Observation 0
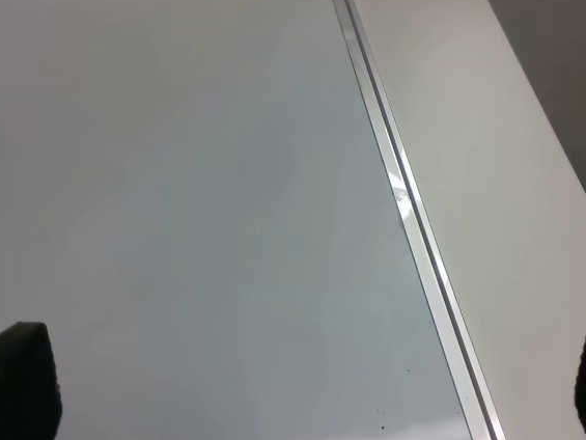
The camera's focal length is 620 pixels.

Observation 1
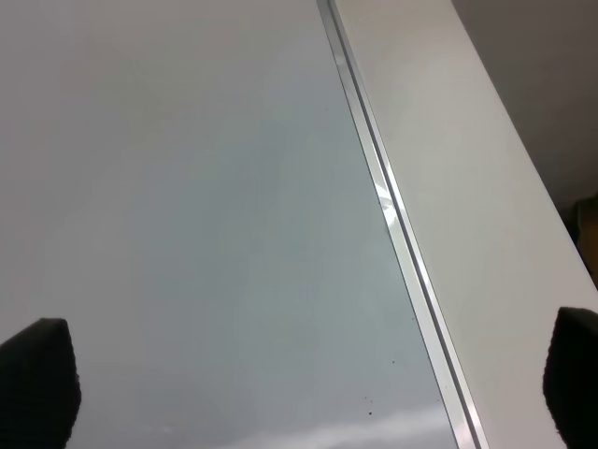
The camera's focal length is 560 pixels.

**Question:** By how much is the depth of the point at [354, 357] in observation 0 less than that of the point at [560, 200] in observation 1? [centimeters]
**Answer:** 93.4 cm.

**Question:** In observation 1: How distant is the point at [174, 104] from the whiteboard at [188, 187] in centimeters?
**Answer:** Roughly 9.8 cm.

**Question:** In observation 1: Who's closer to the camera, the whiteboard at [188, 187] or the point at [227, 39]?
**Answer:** The whiteboard at [188, 187].

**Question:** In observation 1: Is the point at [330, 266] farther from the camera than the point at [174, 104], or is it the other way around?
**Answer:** The point at [174, 104].

